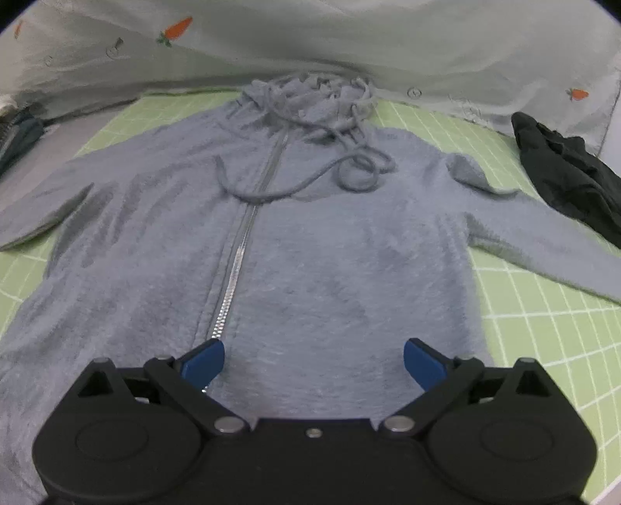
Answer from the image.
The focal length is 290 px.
1. Can you tell if the grey fuzzy zip hoodie at (310, 241) is more than 10cm away from the camera?
Yes
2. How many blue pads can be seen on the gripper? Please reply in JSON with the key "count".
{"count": 2}
3. Which one is less deep in the scene, the green checked mat at (543, 326) or pixel (151, 356)?
Pixel (151, 356)
4. Which object lies further away from the lens, pixel (119, 333) or pixel (86, 234)?
Pixel (86, 234)
5. what's the real distance the green checked mat at (543, 326) to pixel (121, 77)
A rough figure will do.
73cm
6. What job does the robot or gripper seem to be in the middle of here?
It seems to be handling laundry, probably getting ready to fold the garment laid out flat.
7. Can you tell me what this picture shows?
A grey zip-up hoodie with a long drawstring lies spread out on a green and white checked surface, with a dark piece of fabric to the right, a pale cloth with carrot prints behind, and a black gripper with blue pads in the foreground.
